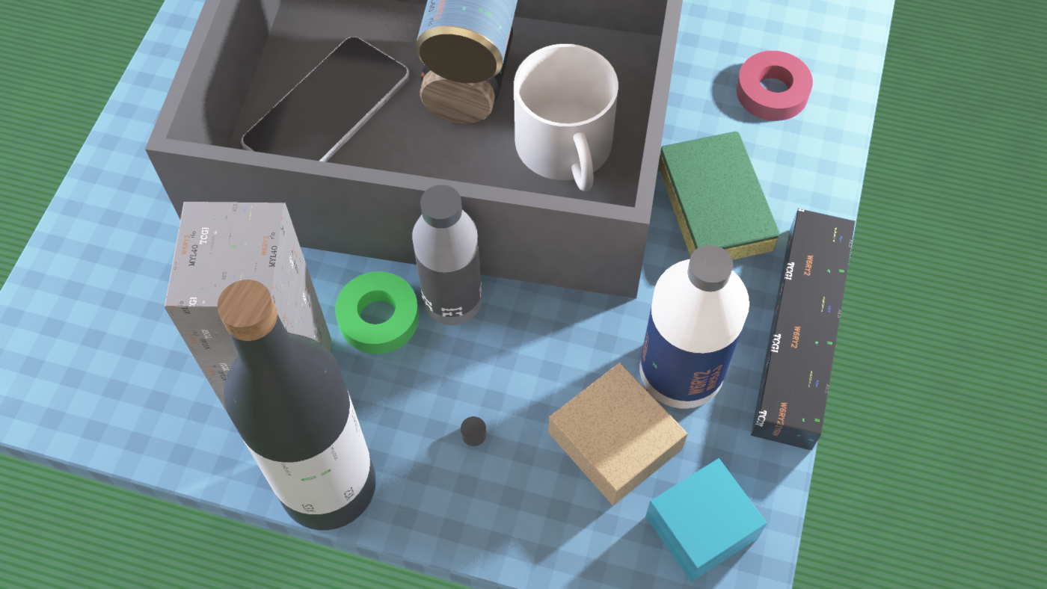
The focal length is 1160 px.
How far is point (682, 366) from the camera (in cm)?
87.0
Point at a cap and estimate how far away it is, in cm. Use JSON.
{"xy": [473, 430], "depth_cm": 91.4}
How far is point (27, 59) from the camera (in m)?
2.297
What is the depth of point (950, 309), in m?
2.024
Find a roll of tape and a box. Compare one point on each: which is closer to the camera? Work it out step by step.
Roll of tape: at (778, 70), depth ≈ 108.5 cm
Box: at (616, 433), depth ≈ 88.9 cm
Depths: 88.9 < 108.5
Answer: box
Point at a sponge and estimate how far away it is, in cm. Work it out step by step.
Location: (718, 196)
Edge pixels: (675, 213), (759, 183)
Span in pixels = √((759 − 675)² + (213 − 183)²) = 89 px
Actual span ≈ 7.8 cm
Depth = focal length × actual span / span in pixels = 1160 × 7.8 / 89 = 101.7 cm
